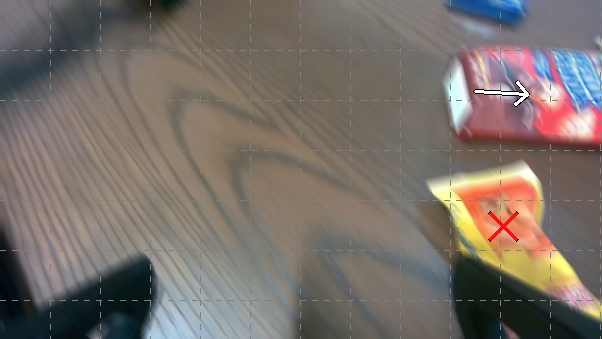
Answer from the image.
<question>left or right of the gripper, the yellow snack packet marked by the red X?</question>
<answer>Right</answer>
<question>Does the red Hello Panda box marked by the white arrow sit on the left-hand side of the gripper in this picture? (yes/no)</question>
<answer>No</answer>
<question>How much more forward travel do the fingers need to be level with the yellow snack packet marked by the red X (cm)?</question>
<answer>7.4 centimetres</answer>
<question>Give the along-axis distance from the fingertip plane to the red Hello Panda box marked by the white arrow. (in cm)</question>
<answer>14.3 centimetres</answer>
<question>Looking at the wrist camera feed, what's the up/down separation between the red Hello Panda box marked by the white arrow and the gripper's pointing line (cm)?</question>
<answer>3.0 centimetres up</answer>
